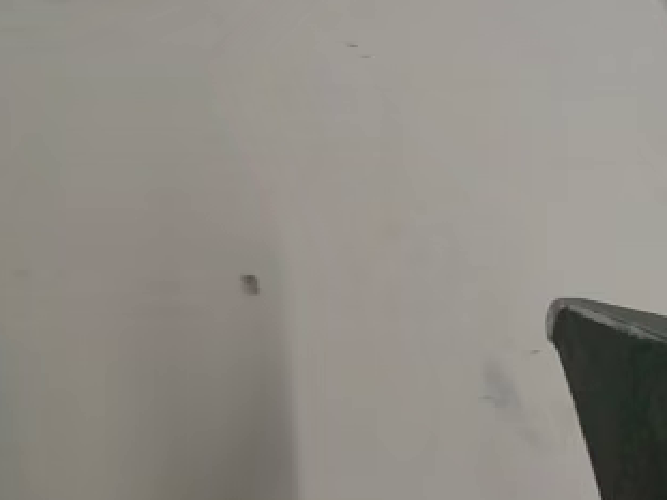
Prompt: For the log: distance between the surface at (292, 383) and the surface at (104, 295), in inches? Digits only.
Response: 1.3

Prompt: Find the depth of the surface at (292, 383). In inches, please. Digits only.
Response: 5.2

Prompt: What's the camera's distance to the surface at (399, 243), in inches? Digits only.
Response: 6.5

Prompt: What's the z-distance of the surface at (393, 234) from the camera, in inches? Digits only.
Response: 6.5

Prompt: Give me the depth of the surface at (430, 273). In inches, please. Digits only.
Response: 6.5

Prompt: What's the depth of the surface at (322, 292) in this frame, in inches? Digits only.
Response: 5.7

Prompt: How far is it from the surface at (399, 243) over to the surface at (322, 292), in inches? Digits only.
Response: 1.0

